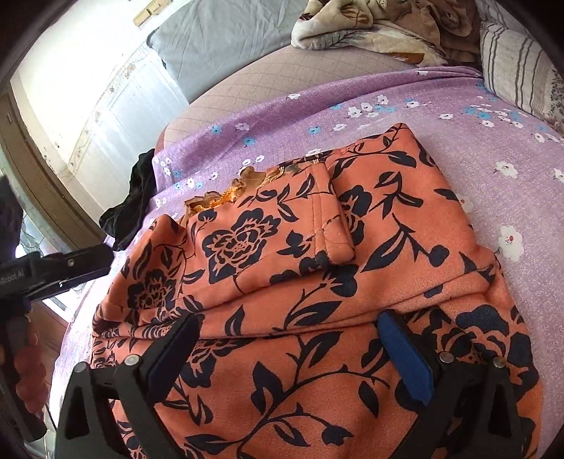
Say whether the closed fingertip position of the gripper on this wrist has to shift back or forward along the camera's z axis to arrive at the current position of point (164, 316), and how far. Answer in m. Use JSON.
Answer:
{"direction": "forward", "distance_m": 0.034}

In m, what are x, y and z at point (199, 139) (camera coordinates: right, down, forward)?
(-0.186, -0.232, 0.398)

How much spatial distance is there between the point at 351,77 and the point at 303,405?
17.43 inches

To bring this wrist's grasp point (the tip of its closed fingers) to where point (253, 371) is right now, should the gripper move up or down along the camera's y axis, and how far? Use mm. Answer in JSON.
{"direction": "down", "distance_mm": 29}

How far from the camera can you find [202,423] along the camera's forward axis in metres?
0.090

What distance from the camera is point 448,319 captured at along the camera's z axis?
0.076 m

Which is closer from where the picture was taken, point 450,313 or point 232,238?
point 450,313

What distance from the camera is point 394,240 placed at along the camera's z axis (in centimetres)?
10.9

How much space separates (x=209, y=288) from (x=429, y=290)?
0.140 meters

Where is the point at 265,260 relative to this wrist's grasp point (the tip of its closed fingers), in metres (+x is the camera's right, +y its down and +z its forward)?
(-0.014, -0.029, 0.010)

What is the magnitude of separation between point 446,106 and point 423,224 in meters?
0.277

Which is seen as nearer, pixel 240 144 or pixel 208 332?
pixel 208 332

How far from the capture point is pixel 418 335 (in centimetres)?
7.2

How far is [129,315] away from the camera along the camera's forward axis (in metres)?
0.183

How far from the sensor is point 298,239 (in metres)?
0.138

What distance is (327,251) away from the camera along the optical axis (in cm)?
11.9

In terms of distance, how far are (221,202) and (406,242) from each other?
0.246m

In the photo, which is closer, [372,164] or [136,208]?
[372,164]

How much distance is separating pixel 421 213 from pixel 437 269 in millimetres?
40

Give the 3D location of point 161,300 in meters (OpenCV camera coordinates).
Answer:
(-0.121, 0.050, 0.182)

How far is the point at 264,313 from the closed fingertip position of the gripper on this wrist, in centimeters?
1.6

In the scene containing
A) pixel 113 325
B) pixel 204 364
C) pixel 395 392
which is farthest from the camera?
pixel 113 325

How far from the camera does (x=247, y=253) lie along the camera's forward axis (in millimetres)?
154

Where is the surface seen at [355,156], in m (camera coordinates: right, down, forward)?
(0.064, -0.085, 0.180)

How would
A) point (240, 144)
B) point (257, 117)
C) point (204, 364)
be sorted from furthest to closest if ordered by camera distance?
point (240, 144), point (257, 117), point (204, 364)

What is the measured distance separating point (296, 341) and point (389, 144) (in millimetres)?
177

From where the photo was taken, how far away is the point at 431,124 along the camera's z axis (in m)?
0.193
